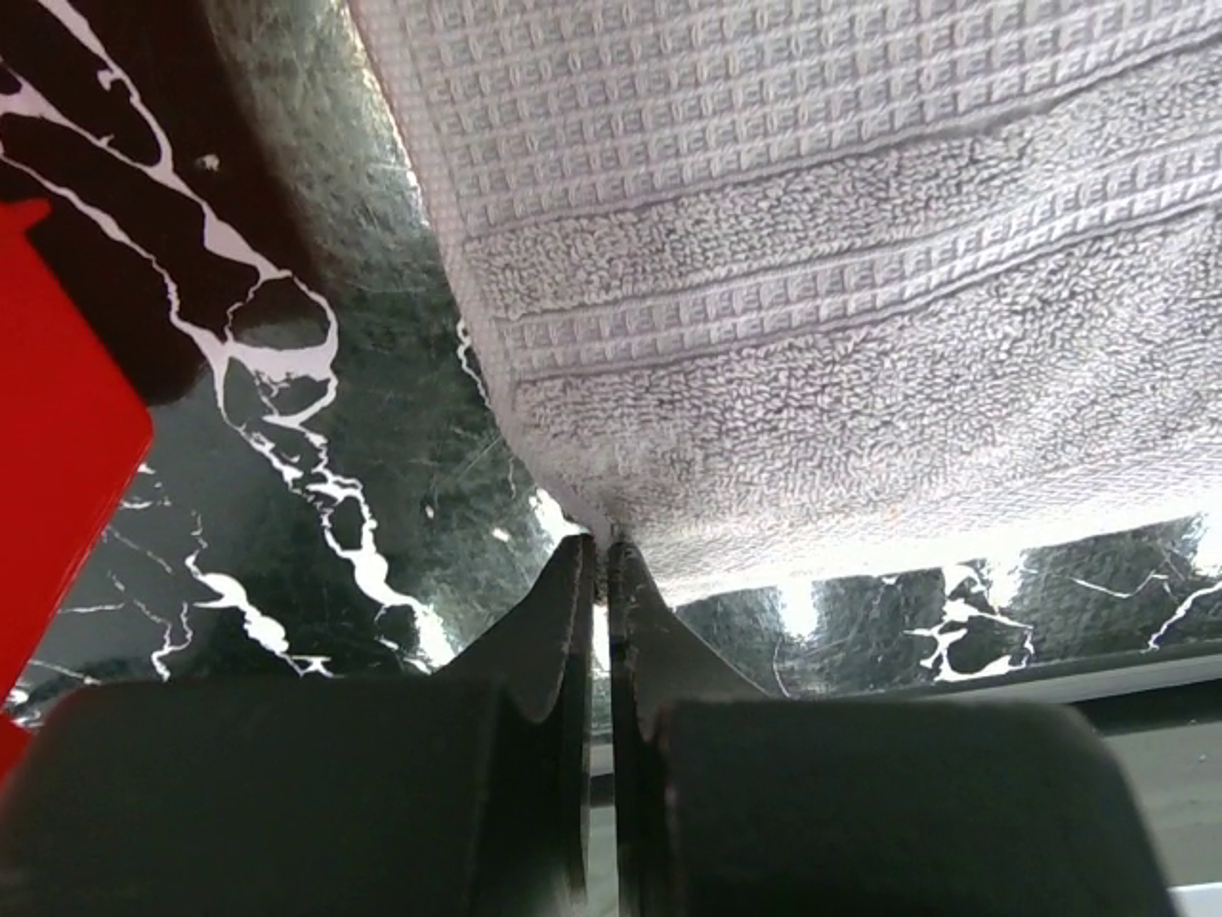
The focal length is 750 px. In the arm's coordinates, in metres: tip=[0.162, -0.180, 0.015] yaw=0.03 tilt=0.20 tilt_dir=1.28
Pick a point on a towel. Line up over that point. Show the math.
Towel: at (837, 287)
Spot straight below the gripper: (602, 532)
Gap right in the image ~ 0.040 m
Gap up in the image ~ 0.055 m
Image right, in the arm's axes = (cos(yaw), sin(yaw)) = (cos(0.03), sin(0.03)) = (1.000, 0.030)
Image up, in the arm's axes = (-sin(yaw), cos(yaw)) = (-0.030, 1.000)
Move = gap right * image right + gap up * image up = 0.040 * (1.000, 0.030) + 0.055 * (-0.030, 1.000) = (0.038, 0.056) m
Goal = tip + move = (0.162, -0.180) + (0.038, 0.056) = (0.200, -0.124) m
Distance to move = sqrt(0.038**2 + 0.056**2) = 0.068 m
Lined up before the move (within 0.02 m)? 0.068 >= 0.02, so no
